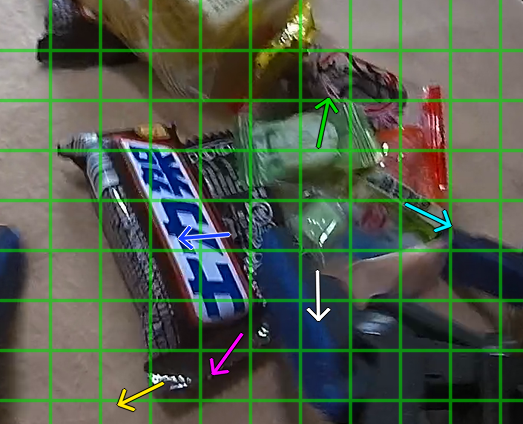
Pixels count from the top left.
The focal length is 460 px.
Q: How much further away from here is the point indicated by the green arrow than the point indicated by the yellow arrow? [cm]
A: Approx. 5.1cm.
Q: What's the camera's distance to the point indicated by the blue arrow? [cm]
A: Approx. 11.2cm.
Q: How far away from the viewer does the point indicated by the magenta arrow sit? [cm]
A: Approx. 11.5cm.
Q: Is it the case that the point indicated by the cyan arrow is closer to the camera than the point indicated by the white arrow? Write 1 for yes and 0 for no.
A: 0
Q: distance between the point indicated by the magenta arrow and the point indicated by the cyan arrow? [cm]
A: Approx. 11.4cm.
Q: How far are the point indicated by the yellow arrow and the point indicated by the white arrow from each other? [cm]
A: Approx. 5.4cm.
